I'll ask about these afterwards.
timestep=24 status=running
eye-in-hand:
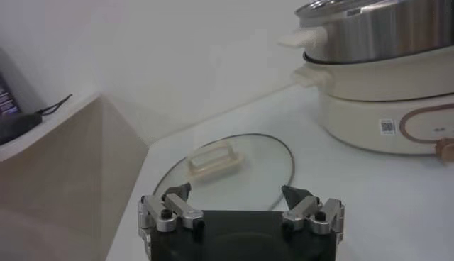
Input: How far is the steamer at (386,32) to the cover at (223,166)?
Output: Approximately 11.7 inches
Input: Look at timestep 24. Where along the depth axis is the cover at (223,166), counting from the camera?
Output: Approximately 16.4 inches
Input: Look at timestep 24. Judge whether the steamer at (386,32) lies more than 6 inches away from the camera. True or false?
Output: True
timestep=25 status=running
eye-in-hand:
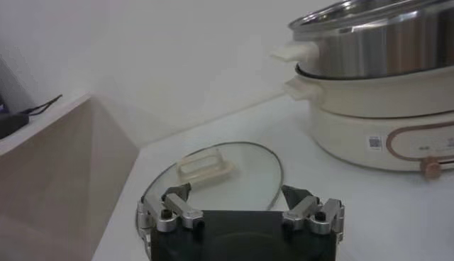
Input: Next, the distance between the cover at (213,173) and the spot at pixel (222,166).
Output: Approximately 0.9 inches
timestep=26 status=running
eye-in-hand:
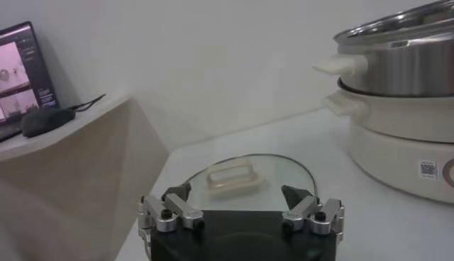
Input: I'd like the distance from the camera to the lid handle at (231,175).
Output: Approximately 16.6 inches
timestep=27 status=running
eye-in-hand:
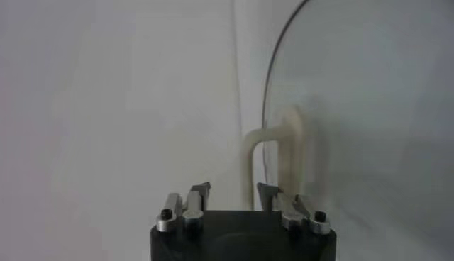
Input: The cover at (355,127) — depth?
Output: Approximately 5.5 inches
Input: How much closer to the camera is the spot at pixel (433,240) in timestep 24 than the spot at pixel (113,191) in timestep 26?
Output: 22.3 inches
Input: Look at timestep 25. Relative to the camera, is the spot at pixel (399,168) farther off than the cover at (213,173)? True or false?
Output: False
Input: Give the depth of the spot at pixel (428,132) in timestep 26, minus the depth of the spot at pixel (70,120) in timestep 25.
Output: -15.6 inches
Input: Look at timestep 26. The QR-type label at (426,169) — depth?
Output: Approximately 11.0 inches
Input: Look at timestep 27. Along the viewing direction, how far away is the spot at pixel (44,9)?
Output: Approximately 15.2 inches
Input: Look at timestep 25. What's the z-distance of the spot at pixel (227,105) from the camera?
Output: Approximately 27.7 inches
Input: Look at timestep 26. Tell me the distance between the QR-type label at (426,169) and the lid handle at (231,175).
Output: Approximately 10.9 inches
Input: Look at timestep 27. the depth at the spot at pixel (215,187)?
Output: Approximately 19.9 inches
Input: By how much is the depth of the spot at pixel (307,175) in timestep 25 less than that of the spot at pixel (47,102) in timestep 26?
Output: 9.7 inches
